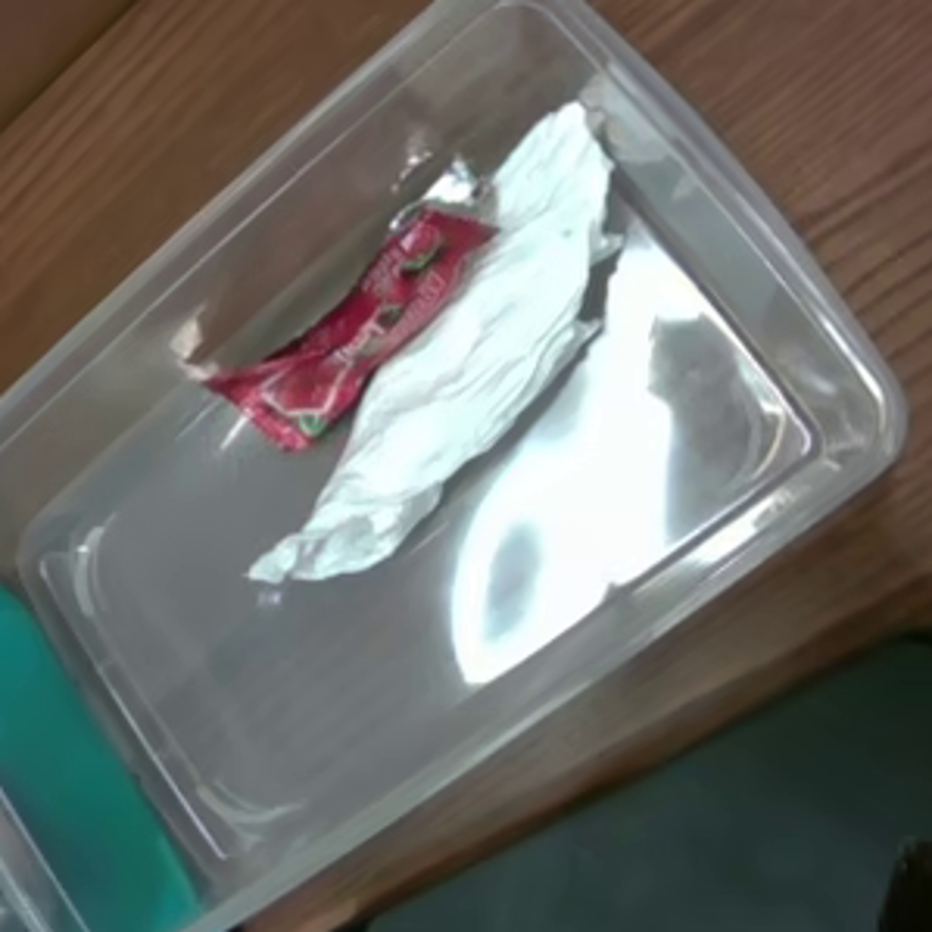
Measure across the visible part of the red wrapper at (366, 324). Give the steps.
Physical size ≈ 11.7 cm
Edge pixels: (249, 418), (488, 228)
Size in pixels = √((488 - 249)² + (418 - 228)²) = 305 px
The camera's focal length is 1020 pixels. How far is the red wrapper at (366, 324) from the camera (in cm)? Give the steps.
Distance = focal length × physical size / size in pixels = 1020 × 11.7 / 305 = 39.1 cm
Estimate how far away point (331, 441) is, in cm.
41.5
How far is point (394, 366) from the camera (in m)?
0.373
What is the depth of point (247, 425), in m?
0.425
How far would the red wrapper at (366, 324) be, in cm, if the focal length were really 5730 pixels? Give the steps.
Distance = focal length × physical size / size in pixels = 5730 × 11.7 / 305 = 219.8 cm
